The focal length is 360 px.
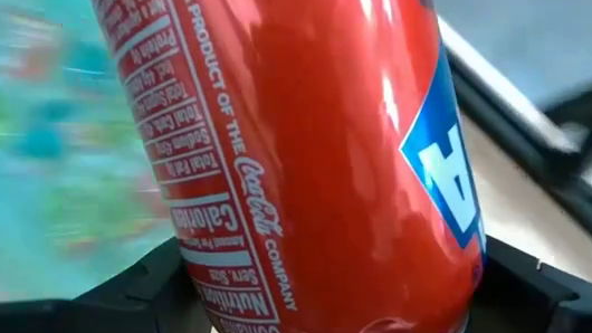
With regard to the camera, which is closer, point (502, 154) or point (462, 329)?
point (462, 329)

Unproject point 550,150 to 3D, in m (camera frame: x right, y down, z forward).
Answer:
(0.178, -0.011, 0.248)

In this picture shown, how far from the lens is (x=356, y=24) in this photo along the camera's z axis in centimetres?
5.2

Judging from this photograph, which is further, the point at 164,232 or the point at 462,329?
the point at 164,232

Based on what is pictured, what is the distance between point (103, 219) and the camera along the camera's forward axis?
0.845 ft

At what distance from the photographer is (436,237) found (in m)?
0.06

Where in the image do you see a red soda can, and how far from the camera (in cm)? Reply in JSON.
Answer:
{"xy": [295, 161], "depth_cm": 5.7}

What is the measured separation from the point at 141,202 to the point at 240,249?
0.22 meters

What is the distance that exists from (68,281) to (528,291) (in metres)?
0.28

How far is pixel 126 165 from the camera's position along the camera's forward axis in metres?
0.26

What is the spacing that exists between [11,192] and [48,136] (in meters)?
0.05

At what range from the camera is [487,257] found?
7.5cm

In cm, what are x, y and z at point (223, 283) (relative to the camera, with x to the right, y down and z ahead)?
(-1.3, 2.1, 6.5)

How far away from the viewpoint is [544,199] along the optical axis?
0.26m

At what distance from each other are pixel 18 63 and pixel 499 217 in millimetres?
373

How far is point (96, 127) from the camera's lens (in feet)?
0.87

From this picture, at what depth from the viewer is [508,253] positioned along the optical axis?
78 mm
